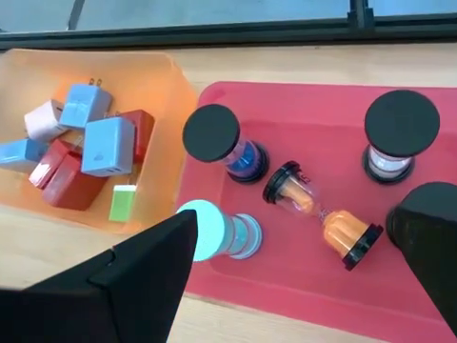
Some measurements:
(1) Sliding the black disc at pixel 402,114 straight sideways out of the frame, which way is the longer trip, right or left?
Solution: left
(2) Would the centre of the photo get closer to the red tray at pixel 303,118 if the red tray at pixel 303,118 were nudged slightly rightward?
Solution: no
